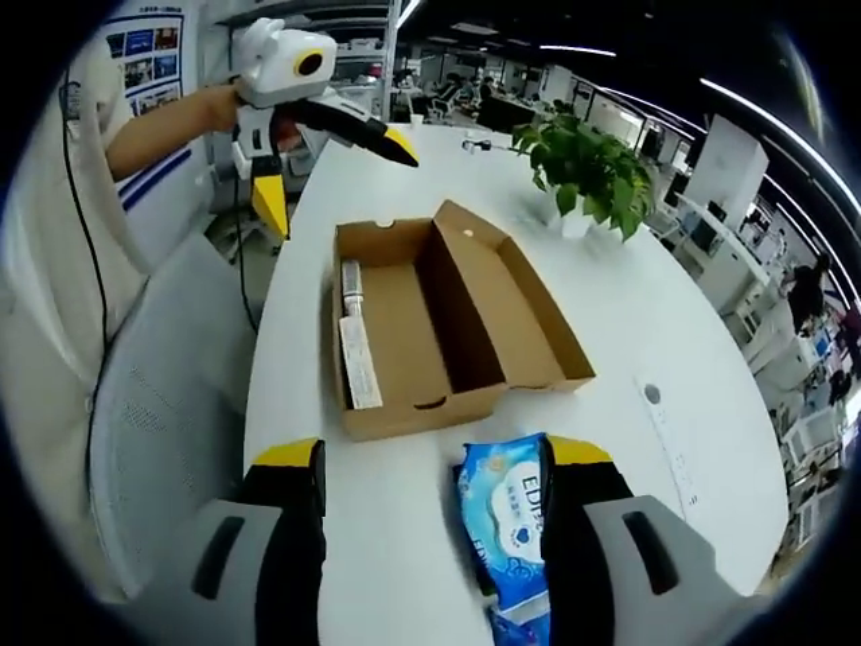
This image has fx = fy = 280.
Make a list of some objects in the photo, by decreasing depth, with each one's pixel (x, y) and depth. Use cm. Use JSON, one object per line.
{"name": "grey chair", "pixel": [441, 106], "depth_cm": 425.6}
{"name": "green potted plant", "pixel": [569, 158], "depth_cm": 46.0}
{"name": "brown cardboard box", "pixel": [456, 316], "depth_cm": 36.0}
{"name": "blue tissue pack", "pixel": [498, 483], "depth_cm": 23.3}

